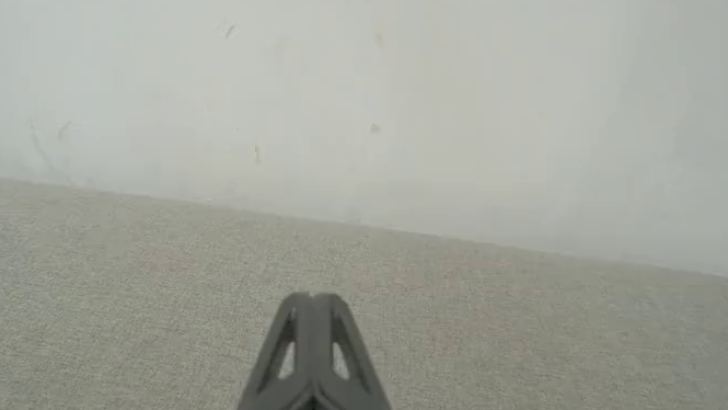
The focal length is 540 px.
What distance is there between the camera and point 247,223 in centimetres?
44.3

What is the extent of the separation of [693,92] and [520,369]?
0.355 metres

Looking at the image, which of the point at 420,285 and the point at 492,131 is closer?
the point at 420,285

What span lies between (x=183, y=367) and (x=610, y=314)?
29.5 centimetres

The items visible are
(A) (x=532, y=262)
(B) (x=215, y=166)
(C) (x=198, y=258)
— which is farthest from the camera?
(B) (x=215, y=166)

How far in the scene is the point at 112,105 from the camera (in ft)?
1.899

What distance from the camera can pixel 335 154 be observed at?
588mm

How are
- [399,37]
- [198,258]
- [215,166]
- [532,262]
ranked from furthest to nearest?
[215,166], [399,37], [532,262], [198,258]

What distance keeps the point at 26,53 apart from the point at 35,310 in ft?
1.223

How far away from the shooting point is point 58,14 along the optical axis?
0.532 m

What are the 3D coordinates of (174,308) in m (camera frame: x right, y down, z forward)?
(-0.119, 0.065, 0.327)

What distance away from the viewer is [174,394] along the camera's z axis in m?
0.268

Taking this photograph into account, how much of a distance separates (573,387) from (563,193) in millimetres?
309

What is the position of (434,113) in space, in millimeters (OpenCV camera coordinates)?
(67, -90, 557)

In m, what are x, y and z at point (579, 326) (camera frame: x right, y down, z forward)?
(0.144, 0.083, 0.377)

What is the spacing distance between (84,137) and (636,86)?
1.890 feet

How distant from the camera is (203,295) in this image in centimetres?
34.2

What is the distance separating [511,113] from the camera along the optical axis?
0.552 metres

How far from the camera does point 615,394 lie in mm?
321

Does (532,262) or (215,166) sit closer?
(532,262)

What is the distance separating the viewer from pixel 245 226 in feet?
1.438

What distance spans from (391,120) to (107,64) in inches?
11.90
